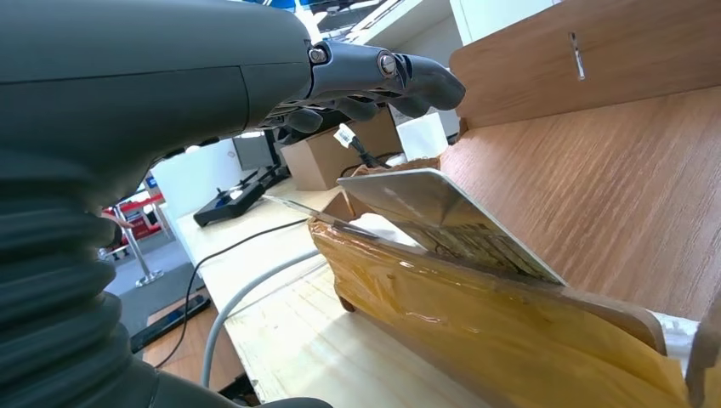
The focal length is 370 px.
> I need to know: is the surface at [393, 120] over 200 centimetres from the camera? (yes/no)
No.
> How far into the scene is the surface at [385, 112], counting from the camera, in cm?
84 centimetres.
